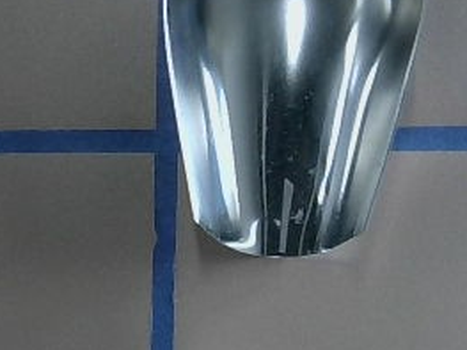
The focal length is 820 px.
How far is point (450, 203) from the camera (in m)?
0.338
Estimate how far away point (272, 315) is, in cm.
34.9
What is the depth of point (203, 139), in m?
0.326
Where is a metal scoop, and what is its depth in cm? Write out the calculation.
Position in the image: (293, 59)
Edges: (166, 59), (412, 59)
Span in the image = 412 - 166 = 246 px
Physical span: about 9.3 cm
Distance = focal length * physical span / span in the image = 820 * 9.3 / 246 = 31.0 cm
